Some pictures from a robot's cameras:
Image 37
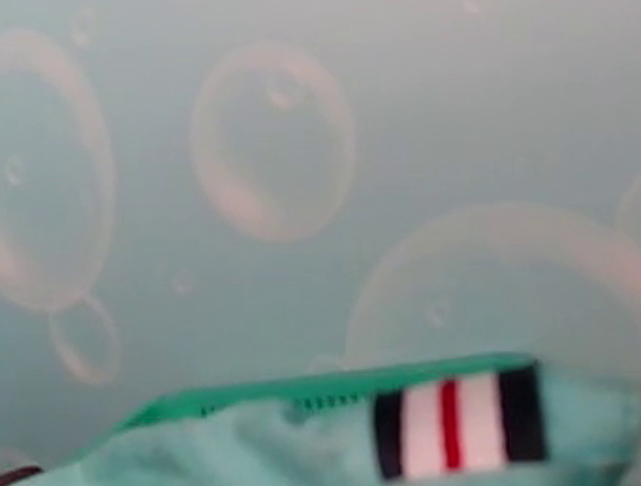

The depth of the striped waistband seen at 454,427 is 7.1 cm.
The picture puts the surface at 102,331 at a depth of 75.3 cm.
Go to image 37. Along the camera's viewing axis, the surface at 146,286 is 71.2 cm out.
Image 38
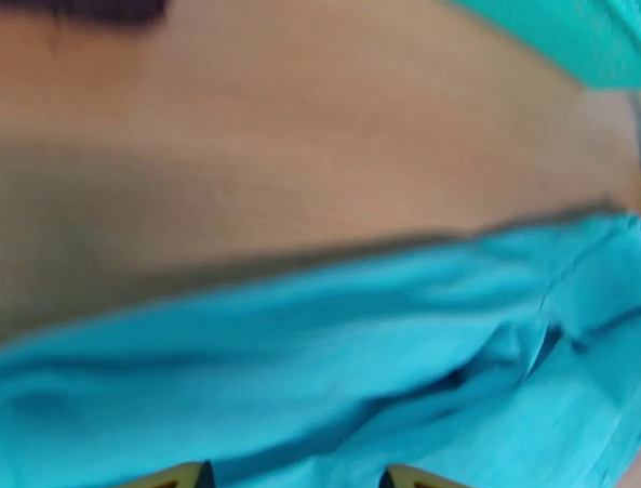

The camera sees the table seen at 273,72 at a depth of 17.6 cm.
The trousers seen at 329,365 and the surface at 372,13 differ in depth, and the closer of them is the trousers seen at 329,365.
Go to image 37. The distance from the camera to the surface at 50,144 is 73.4 cm.
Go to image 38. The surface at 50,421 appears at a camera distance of 11.1 cm.
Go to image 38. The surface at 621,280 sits 27.3 cm from the camera.
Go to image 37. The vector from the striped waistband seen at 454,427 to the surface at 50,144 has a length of 72.8 cm.
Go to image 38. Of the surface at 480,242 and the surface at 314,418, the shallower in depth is the surface at 314,418.
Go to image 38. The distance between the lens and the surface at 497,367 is 20.0 cm.
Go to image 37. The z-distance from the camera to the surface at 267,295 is 65.1 cm.
